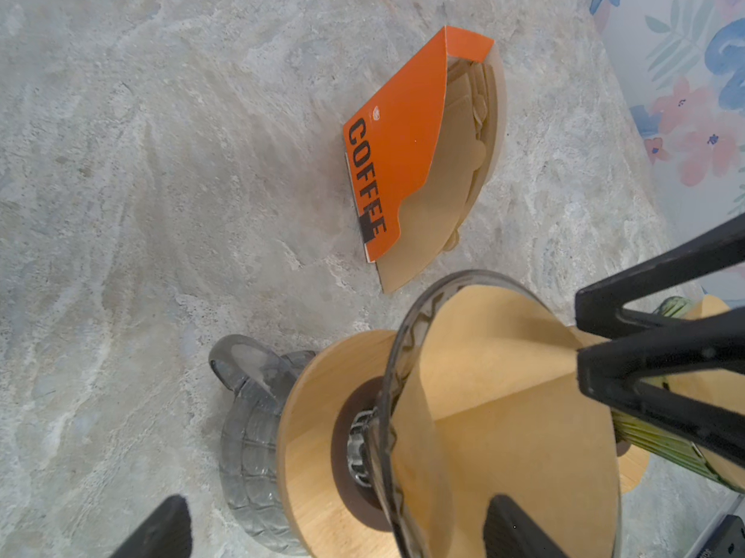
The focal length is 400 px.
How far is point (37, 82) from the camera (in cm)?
25.0
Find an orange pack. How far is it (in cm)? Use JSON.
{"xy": [426, 133], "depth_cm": 26.1}
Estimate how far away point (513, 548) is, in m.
0.08
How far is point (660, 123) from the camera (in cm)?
63.0
